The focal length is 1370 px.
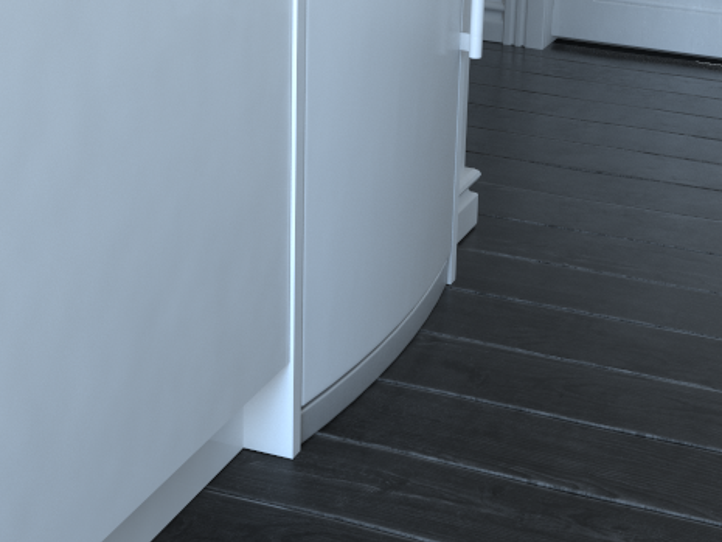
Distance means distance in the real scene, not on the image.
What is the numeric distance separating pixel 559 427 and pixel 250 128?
26.4 inches

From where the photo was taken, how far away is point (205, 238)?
156 cm

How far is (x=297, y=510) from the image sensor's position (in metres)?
1.79

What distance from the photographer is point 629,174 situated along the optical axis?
115 inches

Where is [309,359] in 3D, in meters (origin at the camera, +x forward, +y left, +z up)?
(1.88, 0.07, -0.12)

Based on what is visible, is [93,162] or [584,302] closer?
[93,162]

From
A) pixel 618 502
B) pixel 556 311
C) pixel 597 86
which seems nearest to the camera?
pixel 618 502

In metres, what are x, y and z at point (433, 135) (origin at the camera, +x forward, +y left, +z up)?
(2.12, -0.11, 0.21)

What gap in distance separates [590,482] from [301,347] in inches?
16.6

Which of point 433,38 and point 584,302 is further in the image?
point 584,302

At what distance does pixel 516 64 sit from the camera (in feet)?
12.2

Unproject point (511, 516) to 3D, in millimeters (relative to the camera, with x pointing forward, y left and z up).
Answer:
(1768, -192, -306)

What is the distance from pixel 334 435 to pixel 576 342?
18.4 inches

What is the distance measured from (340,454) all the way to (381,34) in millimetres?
567

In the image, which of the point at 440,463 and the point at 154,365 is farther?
the point at 440,463

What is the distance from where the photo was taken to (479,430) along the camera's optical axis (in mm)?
1955

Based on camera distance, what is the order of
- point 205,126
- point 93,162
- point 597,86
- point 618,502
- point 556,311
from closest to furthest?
point 93,162 → point 205,126 → point 618,502 → point 556,311 → point 597,86

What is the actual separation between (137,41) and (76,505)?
0.46m

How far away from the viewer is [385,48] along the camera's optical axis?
1.86 meters

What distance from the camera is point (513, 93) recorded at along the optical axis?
346 cm

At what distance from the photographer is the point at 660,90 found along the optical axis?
352cm

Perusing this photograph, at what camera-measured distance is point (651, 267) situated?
247 centimetres

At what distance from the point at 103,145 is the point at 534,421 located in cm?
88
